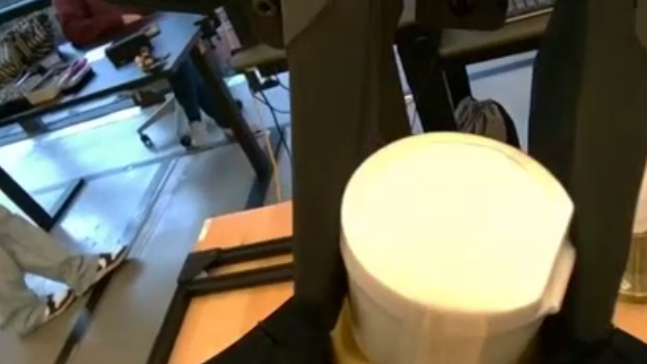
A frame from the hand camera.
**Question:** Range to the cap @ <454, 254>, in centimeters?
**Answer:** I'd say 5.4cm.

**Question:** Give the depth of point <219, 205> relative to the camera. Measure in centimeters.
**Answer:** That's 257.5cm.

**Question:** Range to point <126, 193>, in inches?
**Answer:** It's roughly 117.5in from the lens.

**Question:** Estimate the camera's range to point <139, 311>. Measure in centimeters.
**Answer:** Estimated at 217.5cm.

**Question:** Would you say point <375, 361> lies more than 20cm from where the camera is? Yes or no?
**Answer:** no

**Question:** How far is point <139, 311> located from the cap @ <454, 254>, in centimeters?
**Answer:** Around 232.0cm.

